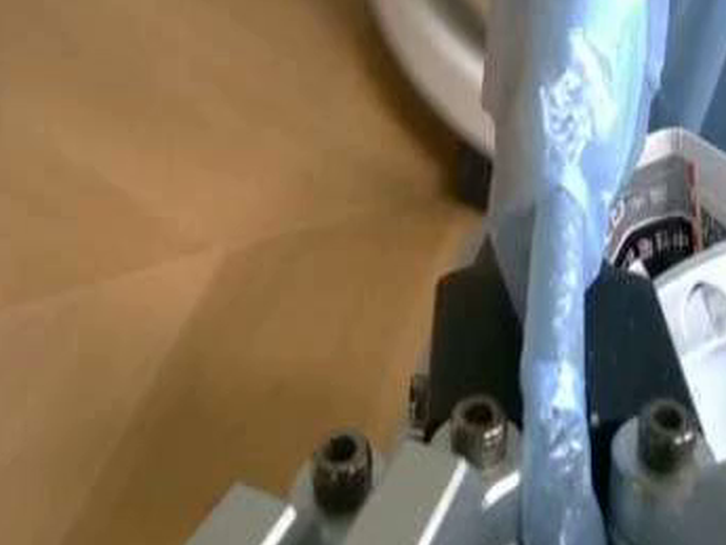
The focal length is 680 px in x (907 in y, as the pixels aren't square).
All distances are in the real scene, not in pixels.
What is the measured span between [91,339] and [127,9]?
23.0 cm

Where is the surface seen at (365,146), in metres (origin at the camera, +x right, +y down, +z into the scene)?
(0.004, -0.080, 0.586)

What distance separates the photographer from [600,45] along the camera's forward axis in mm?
109

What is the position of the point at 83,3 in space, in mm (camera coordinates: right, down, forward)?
(-231, -171, 617)

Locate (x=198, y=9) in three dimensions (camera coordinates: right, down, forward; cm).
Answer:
(-14.0, -17.2, 62.3)

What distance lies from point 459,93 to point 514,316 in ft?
1.386

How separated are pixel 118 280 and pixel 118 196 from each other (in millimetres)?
54

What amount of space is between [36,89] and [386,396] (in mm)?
330

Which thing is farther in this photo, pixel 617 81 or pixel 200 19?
pixel 200 19

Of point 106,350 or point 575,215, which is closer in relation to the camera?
point 575,215

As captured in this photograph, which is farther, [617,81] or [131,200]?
[131,200]

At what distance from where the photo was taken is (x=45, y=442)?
19.04 inches

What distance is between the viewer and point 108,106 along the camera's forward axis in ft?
1.905

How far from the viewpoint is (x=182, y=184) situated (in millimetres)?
560

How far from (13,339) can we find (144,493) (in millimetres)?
123

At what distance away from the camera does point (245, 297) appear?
0.529 meters

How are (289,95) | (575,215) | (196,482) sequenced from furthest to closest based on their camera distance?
1. (289,95)
2. (196,482)
3. (575,215)

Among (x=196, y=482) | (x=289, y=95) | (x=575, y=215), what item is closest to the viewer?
(x=575, y=215)

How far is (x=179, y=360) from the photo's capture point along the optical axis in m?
0.508

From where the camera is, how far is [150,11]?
24.36 inches

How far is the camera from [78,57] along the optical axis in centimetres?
59.5

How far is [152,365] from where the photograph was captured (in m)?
0.506

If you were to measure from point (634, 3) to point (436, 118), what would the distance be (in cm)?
49.7
